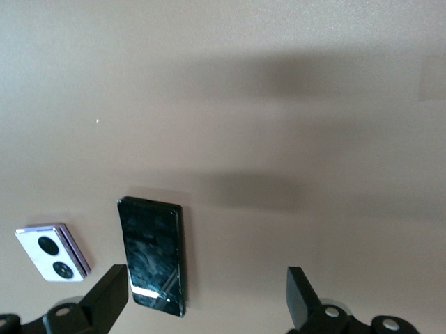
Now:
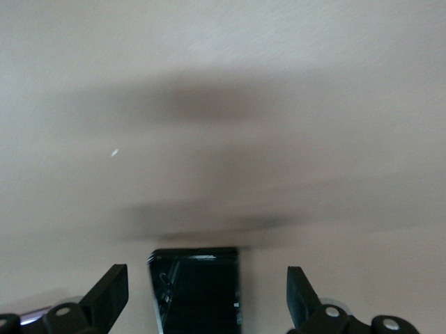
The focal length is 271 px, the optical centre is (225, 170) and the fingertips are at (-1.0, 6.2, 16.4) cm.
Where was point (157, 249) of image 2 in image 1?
[126, 196]
